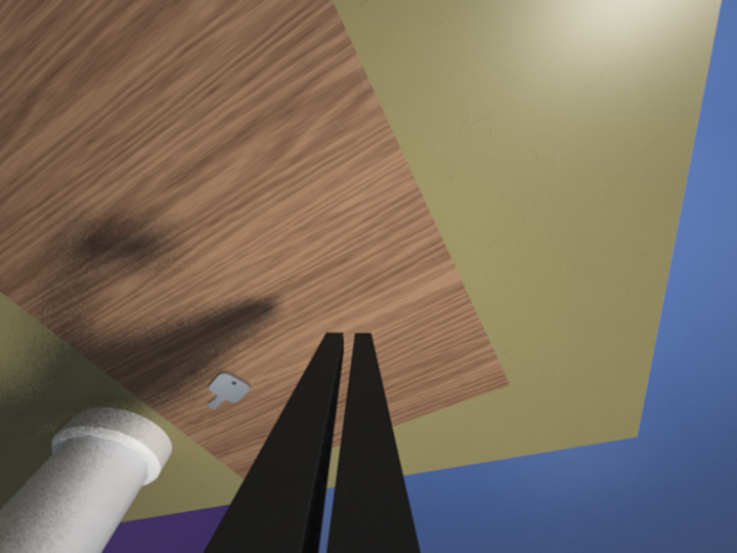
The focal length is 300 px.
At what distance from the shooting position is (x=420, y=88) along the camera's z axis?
0.15 m

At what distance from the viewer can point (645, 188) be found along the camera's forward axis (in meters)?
0.18

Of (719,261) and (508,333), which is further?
(719,261)

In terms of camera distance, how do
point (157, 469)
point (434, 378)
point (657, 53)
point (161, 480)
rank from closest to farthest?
point (657, 53) → point (434, 378) → point (157, 469) → point (161, 480)

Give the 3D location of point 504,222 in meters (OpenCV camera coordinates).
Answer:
(0.084, -0.033, 0.186)

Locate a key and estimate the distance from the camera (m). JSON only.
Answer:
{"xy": [227, 388], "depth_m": 0.247}

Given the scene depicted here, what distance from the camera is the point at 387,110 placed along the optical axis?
0.16 m

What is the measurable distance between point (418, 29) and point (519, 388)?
0.26 metres

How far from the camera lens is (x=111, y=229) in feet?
0.61

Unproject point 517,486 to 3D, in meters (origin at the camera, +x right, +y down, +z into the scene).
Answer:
(0.964, 1.362, 1.952)

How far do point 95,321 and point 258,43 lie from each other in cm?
21.8

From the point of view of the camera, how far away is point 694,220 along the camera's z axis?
112.4cm

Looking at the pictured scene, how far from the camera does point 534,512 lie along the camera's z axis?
2101mm

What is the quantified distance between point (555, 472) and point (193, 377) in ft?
7.81

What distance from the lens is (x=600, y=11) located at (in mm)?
139

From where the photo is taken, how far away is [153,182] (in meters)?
0.17

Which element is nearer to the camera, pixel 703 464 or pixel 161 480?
pixel 161 480

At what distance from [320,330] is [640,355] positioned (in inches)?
9.82
